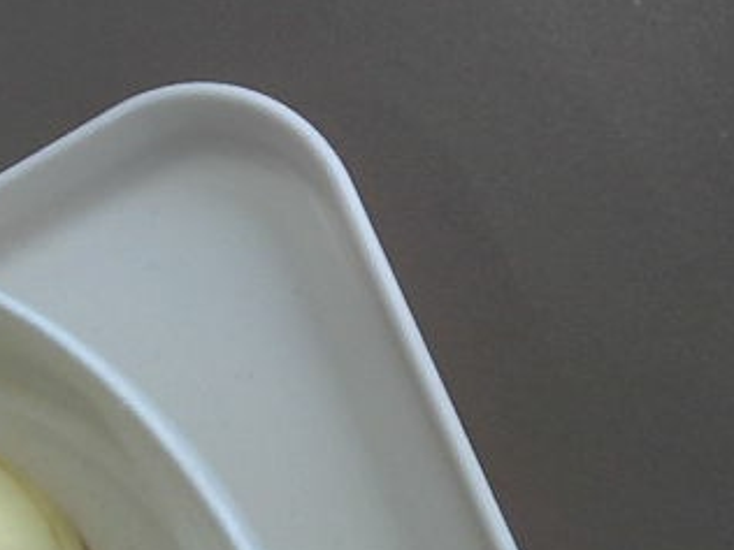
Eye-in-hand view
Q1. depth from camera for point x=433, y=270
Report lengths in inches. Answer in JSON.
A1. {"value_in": 7.7}

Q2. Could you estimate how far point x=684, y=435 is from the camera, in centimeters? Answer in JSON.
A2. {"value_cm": 18.1}

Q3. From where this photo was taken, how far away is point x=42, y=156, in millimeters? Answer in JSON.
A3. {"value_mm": 214}

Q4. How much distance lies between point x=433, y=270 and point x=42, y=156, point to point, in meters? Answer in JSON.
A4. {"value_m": 0.083}

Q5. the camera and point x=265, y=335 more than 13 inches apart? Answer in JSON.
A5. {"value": false}

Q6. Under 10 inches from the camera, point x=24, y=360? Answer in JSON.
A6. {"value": true}

